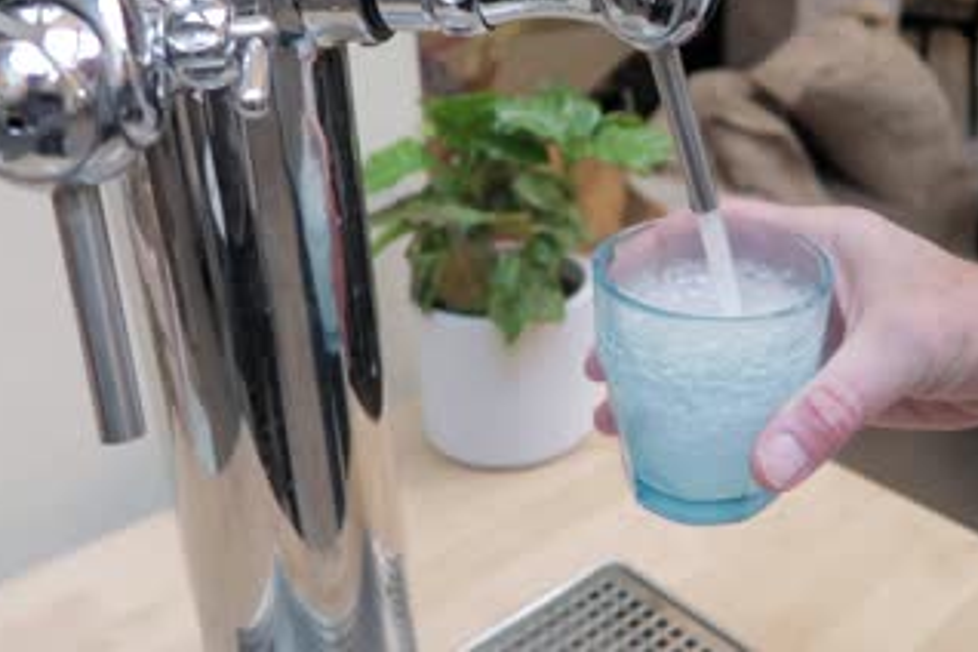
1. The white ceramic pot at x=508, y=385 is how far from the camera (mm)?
About 1017 mm.
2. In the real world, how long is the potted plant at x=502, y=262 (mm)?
About 214 mm.
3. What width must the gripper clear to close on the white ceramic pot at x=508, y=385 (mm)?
About 93 mm.
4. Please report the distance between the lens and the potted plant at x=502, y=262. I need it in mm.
About 1004 mm.
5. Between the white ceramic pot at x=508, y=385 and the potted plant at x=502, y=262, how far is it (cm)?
About 7.2 cm.
